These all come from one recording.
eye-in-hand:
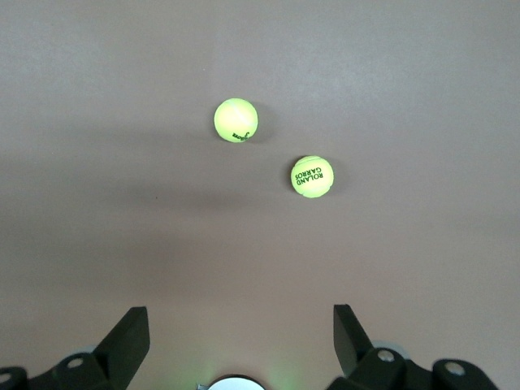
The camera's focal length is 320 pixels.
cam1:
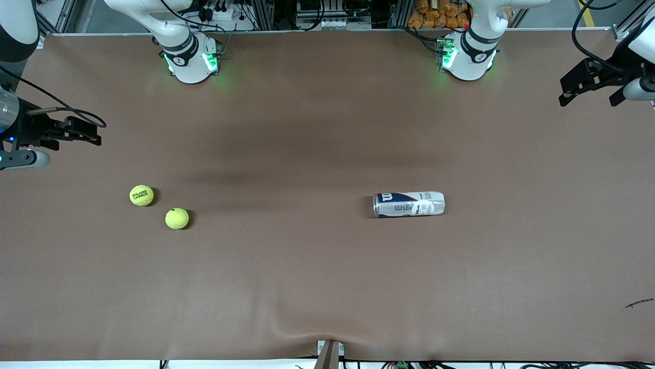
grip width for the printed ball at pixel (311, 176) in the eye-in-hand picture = 6.9 cm
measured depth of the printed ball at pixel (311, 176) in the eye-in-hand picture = 48.5 cm
